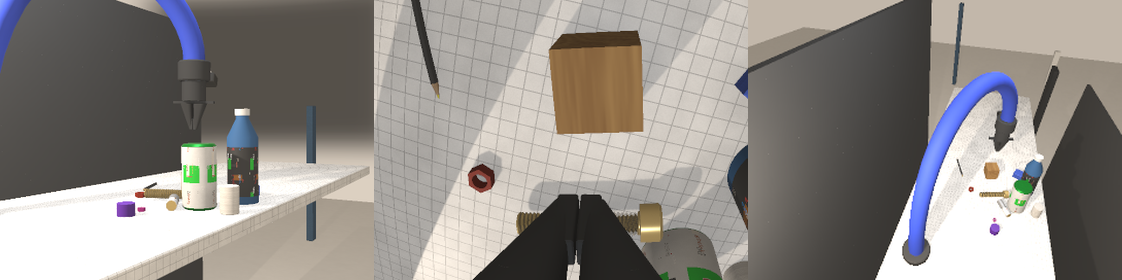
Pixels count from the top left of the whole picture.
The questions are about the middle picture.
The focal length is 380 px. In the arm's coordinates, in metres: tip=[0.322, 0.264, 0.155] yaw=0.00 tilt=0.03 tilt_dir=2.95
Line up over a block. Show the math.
Block: pixel (598, 82)
Going straight down, the gripper lands at: (596, 106)
Offset right in the image ≈ 0.001 m
Offset up in the image ≈ 0.014 m
Image right, in the arm's axes = (cos(yaw), sin(yaw)) = (cos(0.00), sin(0.00)) = (1.000, 0.000)
Image up, in the arm's axes = (-sin(yaw), cos(yaw)) = (0.000, 1.000)
Move = offset right × image right + offset up × image up = 0.001 × (1.000, 0.000) + 0.014 × (0.000, 1.000) = (0.001, 0.014) m
Goal = tip + move = (0.322, 0.264) + (0.001, 0.014) = (0.323, 0.278) m
Distance to move = √(0.001² + 0.014²) = 0.014 m
Lined up already (within 0.02 m)? 0.014 < 0.02, so yes
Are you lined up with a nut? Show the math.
Nut: pixel (479, 183)
Going straight down, the gripper lands at: (596, 106)
Offset right in the image ≈ -0.100 m
Offset up in the image ≈ -0.085 m
Image right, in the arm's axes = (cos(yaw), sin(yaw)) = (cos(0.00), sin(0.00)) = (1.000, 0.000)
Image up, in the arm's axes = (-sin(yaw), cos(yaw)) = (0.000, 1.000)
Move = offset right × image right + offset up × image up = -0.100 × (1.000, 0.000) + (-0.085) × (0.000, 1.000) = (-0.100, -0.085) m
Goal = tip + move = (0.322, 0.264) + (-0.100, -0.085) = (0.222, 0.179) m
Distance to move = √((-0.100)² + (-0.085)²) = 0.131 m
Lined up (within 0.02 m)? 0.131 ≥ 0.02, so no
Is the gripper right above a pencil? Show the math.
Pencil: pixel (419, 18)
Going straight down, the gripper lands at: (596, 106)
Offset right in the image ≈ -0.129 m
Offset up in the image ≈ 0.049 m
Image right, in the arm's axes = (cos(yaw), sin(yaw)) = (cos(0.00), sin(0.00)) = (1.000, 0.000)
Image up, in the arm's axes = (-sin(yaw), cos(yaw)) = (0.000, 1.000)
Move = offset right × image right + offset up × image up = -0.129 × (1.000, 0.000) + 0.049 × (0.000, 1.000) = (-0.129, 0.049) m
Goal = tip + move = (0.322, 0.264) + (-0.129, 0.049) = (0.193, 0.313) m
Distance to move = √((-0.129)² + 0.049²) = 0.138 m
Lined up (within 0.02 m)? 0.138 ≥ 0.02, so no
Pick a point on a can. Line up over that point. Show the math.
Can: pixel (693, 279)
Going straight down, the gripper lands at: (596, 106)
Offset right in the image ≈ 0.066 m
Offset up in the image ≈ -0.126 m
Image right, in the arm's axes = (cos(yaw), sin(yaw)) = (cos(0.00), sin(0.00)) = (1.000, 0.000)
Image up, in the arm's axes = (-sin(yaw), cos(yaw)) = (0.000, 1.000)
Move = offset right × image right + offset up × image up = 0.066 × (1.000, 0.000) + (-0.126) × (0.000, 1.000) = (0.066, -0.126) m
Goal = tip + move = (0.322, 0.264) + (0.066, -0.126) = (0.388, 0.138) m
Distance to move = √(0.066² + (-0.126)²) = 0.142 m
Lined up already (within 0.02 m)? 0.142 ≥ 0.02, so no
